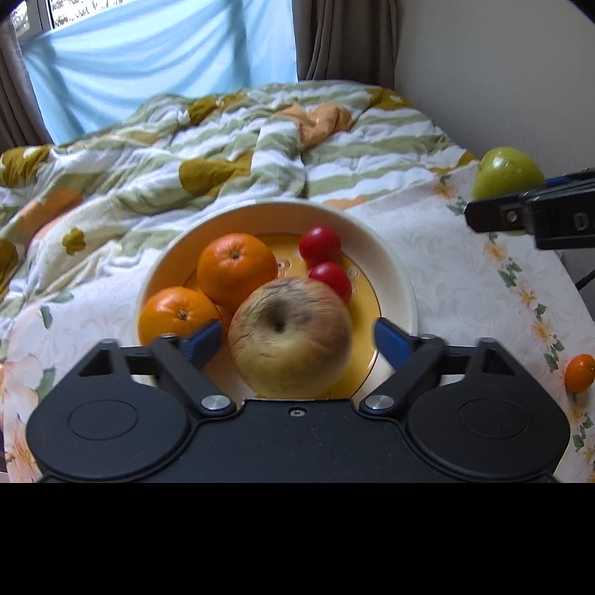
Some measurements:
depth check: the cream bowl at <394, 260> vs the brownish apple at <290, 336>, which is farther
cream bowl
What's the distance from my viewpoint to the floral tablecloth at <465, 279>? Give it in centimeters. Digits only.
21.6
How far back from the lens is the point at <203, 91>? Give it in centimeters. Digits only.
107.9
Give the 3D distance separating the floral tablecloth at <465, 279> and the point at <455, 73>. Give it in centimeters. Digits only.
89.3
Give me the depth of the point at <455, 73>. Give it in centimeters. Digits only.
67.5
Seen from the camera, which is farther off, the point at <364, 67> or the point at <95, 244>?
point at <364, 67>
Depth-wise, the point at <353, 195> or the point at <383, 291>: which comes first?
point at <383, 291>
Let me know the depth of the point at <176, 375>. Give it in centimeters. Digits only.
7.1
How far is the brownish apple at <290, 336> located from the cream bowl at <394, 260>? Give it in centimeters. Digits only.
10.4
